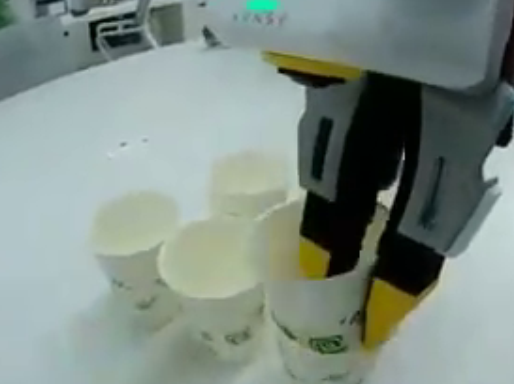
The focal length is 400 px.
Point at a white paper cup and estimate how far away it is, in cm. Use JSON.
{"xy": [206, 266], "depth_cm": 24.4}
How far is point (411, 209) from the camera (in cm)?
15.7
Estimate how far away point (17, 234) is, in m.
0.362
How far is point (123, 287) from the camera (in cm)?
25.7
